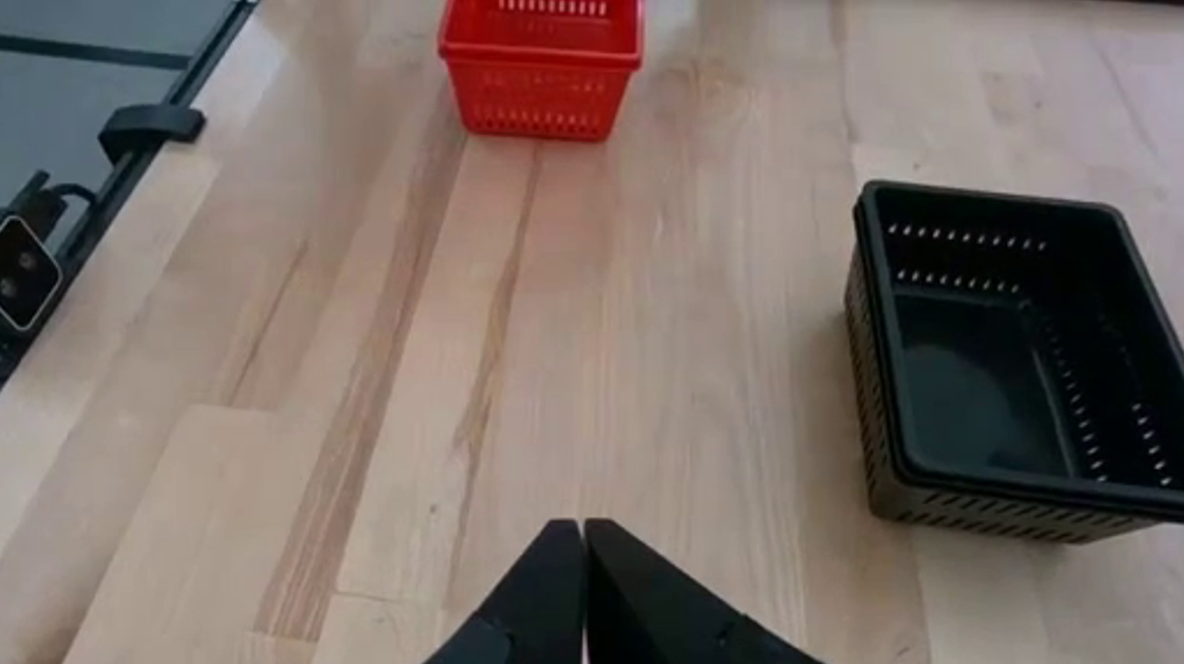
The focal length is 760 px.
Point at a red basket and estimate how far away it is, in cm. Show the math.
Pixel: (542, 54)
Edges: (449, 69), (637, 69)
Apparent size = 637 - 449 = 188 px
Real size ≈ 10.3 cm
Depth = focal length · real size / apparent size = 760 · 10.3 / 188 = 41.6 cm
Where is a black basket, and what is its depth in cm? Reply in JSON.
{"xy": [1038, 426], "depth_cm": 33.3}
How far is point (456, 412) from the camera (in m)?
0.34
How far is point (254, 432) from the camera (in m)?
0.34
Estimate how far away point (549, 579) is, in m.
0.08
